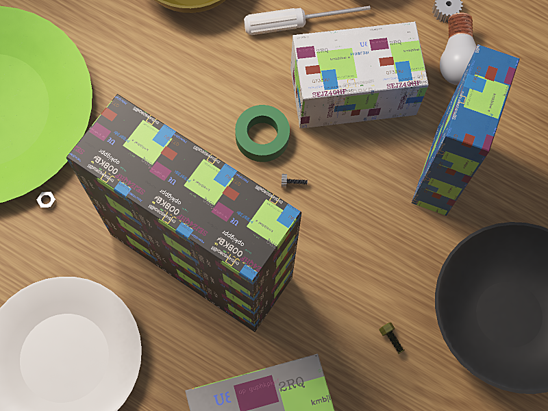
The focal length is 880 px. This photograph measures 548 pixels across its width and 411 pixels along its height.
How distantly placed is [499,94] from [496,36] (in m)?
0.242

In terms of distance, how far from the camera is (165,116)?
92.3cm

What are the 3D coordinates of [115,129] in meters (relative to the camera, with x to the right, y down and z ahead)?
(-0.124, -0.059, 0.685)

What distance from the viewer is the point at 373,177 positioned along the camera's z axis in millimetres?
905

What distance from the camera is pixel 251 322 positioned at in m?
0.814

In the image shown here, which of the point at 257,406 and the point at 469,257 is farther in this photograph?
the point at 469,257

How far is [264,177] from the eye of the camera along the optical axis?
0.903m

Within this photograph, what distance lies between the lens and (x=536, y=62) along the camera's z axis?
0.949m

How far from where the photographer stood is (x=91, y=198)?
76.9 centimetres

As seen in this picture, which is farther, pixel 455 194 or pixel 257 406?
pixel 455 194

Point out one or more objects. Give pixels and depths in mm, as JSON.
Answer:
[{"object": "bulb", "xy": [457, 48], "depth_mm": 905}, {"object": "bowl", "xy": [498, 305], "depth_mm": 860}, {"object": "plate", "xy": [67, 348], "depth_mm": 841}, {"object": "screwdriver", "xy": [286, 19], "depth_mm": 937}]

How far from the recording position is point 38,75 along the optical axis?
93.1 cm

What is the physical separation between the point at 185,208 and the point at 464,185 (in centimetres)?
28.2

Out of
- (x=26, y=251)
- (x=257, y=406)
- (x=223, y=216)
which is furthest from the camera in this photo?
(x=26, y=251)

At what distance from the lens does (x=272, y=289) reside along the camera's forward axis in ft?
2.555

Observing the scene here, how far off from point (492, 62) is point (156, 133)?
0.964ft

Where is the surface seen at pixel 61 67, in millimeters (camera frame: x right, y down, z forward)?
(-225, -146, 925)

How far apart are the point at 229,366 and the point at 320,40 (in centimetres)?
33.3
